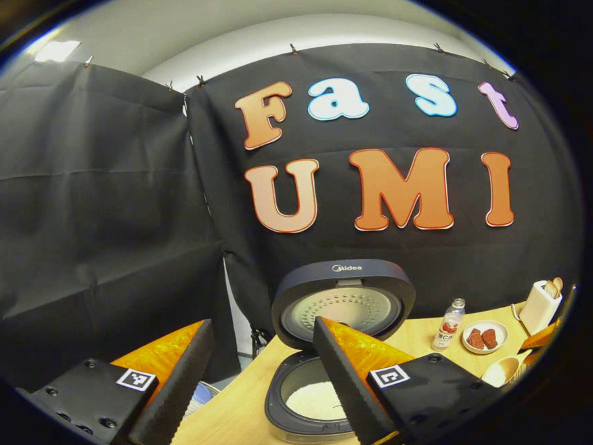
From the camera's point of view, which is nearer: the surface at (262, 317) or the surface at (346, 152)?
The surface at (346, 152)

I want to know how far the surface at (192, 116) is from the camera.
Approximately 0.999 m

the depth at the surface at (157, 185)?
Approximately 0.724 m

